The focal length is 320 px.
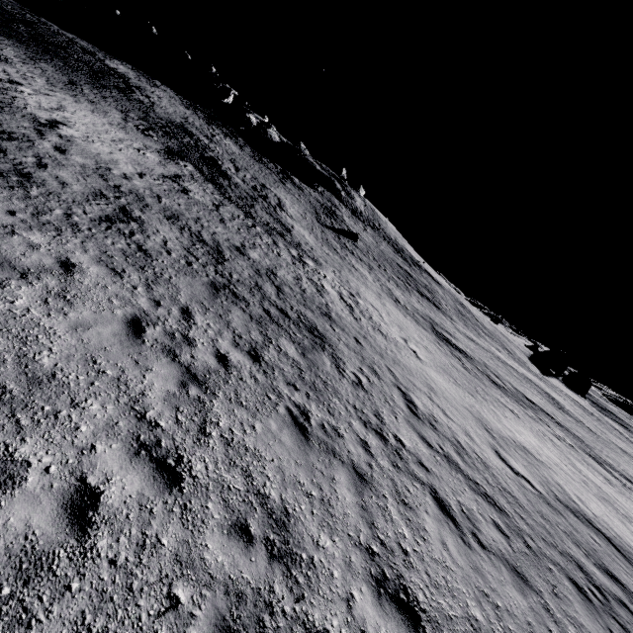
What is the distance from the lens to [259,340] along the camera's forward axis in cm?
936

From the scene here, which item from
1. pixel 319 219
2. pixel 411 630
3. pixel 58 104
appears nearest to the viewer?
pixel 411 630

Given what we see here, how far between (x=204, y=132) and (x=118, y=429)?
140 ft

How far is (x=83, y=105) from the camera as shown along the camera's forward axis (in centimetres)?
2186

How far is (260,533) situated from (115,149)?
70.2 ft

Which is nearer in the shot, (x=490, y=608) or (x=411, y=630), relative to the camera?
(x=411, y=630)

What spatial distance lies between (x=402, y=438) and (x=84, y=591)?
7809 mm

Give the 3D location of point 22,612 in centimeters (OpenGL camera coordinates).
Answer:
(-254, -256, -273)

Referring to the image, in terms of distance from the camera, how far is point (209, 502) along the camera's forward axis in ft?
14.6

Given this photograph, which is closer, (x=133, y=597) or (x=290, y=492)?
(x=133, y=597)

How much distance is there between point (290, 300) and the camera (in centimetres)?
1405

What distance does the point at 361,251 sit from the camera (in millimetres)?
40688

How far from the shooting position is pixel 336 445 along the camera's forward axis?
7195 millimetres

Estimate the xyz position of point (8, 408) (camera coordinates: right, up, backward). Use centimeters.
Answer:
(-391, -117, -401)

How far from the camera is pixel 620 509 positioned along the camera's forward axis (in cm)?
1573

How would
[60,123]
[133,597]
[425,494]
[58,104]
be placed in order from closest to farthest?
[133,597] → [425,494] → [60,123] → [58,104]

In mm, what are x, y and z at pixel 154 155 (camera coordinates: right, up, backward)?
(-11241, 11172, -22000)

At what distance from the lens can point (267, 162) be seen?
48094 mm

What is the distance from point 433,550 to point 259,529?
3775 millimetres

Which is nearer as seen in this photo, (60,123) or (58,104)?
(60,123)

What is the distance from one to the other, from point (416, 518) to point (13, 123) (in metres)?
20.0

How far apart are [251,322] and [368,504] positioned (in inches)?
238

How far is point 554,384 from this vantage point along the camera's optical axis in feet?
189
